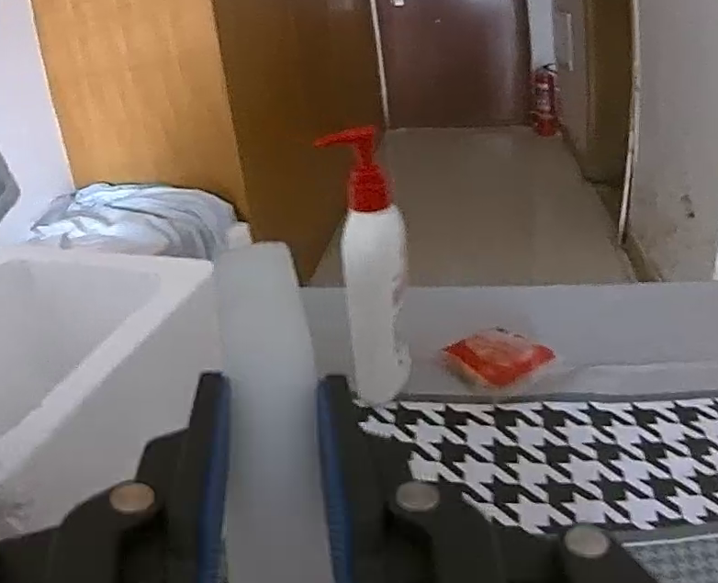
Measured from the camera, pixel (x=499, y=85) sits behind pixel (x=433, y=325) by 3.05m.
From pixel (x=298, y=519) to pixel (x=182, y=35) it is 1.44m.
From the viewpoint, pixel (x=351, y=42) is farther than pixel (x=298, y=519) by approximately 2.67m.
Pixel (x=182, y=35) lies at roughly 1.28m from the camera.
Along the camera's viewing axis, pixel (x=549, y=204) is 2.52m out.
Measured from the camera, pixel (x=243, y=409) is 0.12m away.
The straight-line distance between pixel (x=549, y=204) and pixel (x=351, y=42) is 1.32m.
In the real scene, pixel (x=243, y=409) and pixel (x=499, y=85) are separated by 3.83m, point to point.
